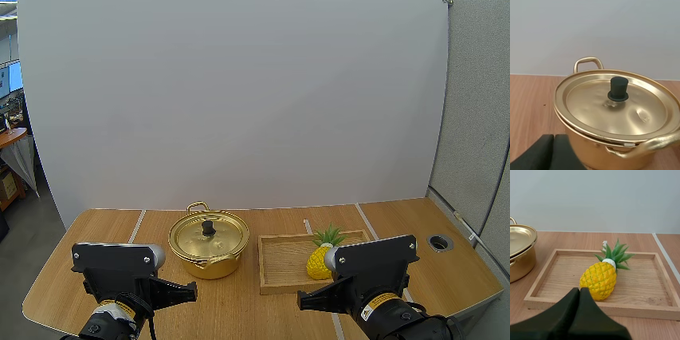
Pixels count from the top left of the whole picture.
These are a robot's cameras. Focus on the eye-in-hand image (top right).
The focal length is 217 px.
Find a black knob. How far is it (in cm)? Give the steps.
Position in the image: (618, 88)
Opposite edges: (617, 76), (617, 101)
Size in the image = 101 − 76 = 25 px
True size ≈ 3.3 cm
Depth = focal length × true size / size in the image = 217 × 3.3 / 25 = 28.6 cm
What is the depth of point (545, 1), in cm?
41.1
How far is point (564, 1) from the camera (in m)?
0.412
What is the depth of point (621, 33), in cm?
44.5
